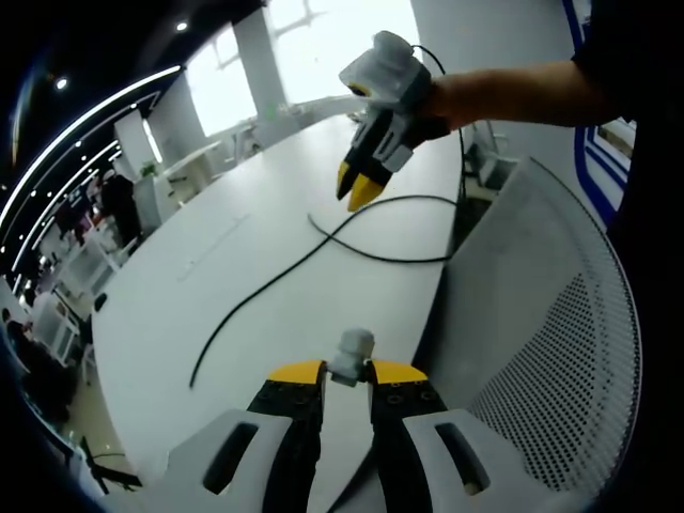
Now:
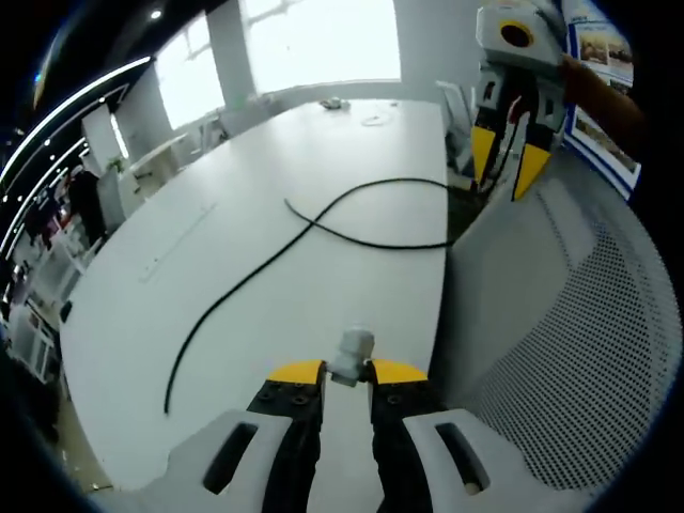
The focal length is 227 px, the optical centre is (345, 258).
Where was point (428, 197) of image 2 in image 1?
[436, 214]
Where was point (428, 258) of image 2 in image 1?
[427, 271]
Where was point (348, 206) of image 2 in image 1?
[363, 222]
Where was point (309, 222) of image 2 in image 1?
[326, 236]
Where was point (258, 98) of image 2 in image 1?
[288, 109]
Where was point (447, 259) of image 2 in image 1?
[443, 272]
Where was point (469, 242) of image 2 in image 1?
[463, 257]
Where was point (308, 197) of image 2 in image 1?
[329, 211]
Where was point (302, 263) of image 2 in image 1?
[318, 271]
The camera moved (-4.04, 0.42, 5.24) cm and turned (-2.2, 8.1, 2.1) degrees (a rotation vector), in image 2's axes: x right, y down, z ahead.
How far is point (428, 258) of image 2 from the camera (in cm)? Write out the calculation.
Match in image 1: (427, 271)
Lens distortion: small
Without the rotation = (427, 271) rotated by (2.2, -8.1, -2.1) degrees = (392, 260)
Disparity in x = 392 - 428 = -36 px
Pixels from centre = 392 - 345 = 47 px
Depth = (focal length * move right - pixels from centre * move ahead) / disparity = (227 * (-4.04) - 47 * 5.24) / (-36) = (-917.08 - 246.28) / (-36) = -1163.36 / (-36) = 32.3 cm
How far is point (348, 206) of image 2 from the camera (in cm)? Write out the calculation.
Match in image 1: (363, 222)
Lens distortion: small
Without the rotation = (363, 222) rotated by (2.2, -8.1, -2.1) degrees = (329, 213)
Disparity in x = 329 - 348 = -19 px
Pixels from centre = 329 - 345 = -16 px
Depth = (focal length * move right - pixels from centre * move ahead) / disparity = (227 * (-4.04) - (-16) * 5.24) / (-19) = (-917.08 - (-83.84)) / (-19) = -833.24 / (-19) = 43.9 cm
